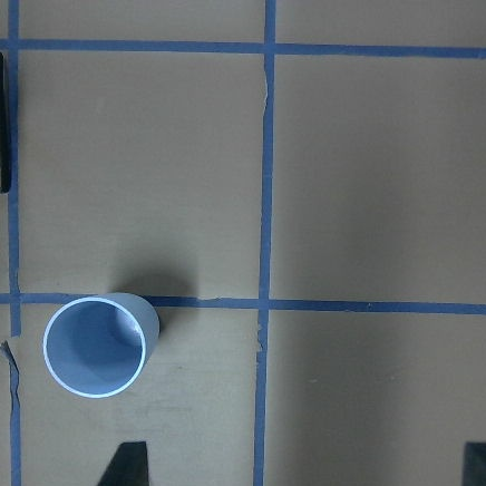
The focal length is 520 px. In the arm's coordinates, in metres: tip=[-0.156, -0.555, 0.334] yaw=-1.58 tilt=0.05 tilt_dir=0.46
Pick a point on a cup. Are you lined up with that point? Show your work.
Cup: at (100, 339)
Spot straight below the gripper: (282, 306)
Offset right in the picture: about -0.169 m
Offset up in the picture: about -0.027 m
Picture right, in the arm's axes = (cos(yaw), sin(yaw)) = (cos(-1.58), sin(-1.58)) = (-0.009, -1.000)
Picture up, in the arm's axes = (-sin(yaw), cos(yaw)) = (1.000, -0.009)
Move = offset right * picture right + offset up * picture up = -0.169 * (-0.009, -1.000) + (-0.027) * (1.000, -0.009) = (-0.025, 0.169) m
Target = tip + move = (-0.156, -0.555) + (-0.025, 0.169) = (-0.181, -0.386) m
Distance to move = sqrt((-0.025)^2 + 0.169^2) = 0.171 m
Lined up (within 0.02 m)? 0.171 >= 0.02, so no
